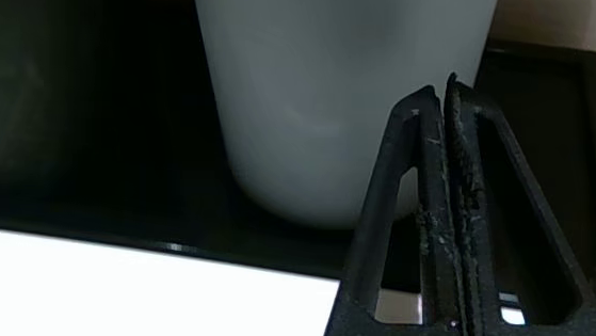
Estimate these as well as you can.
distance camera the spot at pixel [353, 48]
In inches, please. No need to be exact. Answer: 5
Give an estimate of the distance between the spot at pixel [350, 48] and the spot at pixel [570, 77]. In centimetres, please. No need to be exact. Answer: 11
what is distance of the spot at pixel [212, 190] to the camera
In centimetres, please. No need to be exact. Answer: 17
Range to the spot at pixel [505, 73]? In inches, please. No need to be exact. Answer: 8
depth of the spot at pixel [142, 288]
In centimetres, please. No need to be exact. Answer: 15
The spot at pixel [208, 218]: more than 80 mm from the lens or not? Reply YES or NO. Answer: YES
